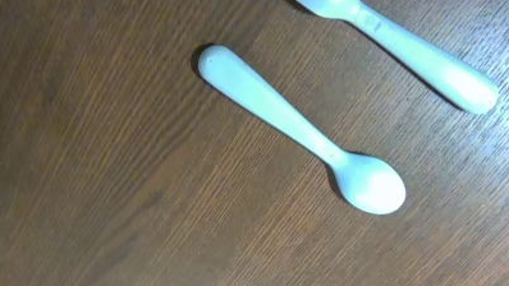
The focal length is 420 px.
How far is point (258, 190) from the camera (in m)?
0.27
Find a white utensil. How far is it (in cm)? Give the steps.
Pixel: (370, 183)
Edges: (198, 60), (399, 205)
Size in the image = sqrt((399 - 198)**2 + (205 - 60)**2) = 248 px
Real size ~ 15.5 cm
Depth = focal length * real size / size in the image = 420 * 15.5 / 248 = 26.2 cm
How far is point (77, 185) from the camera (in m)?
0.27
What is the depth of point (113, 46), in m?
0.24
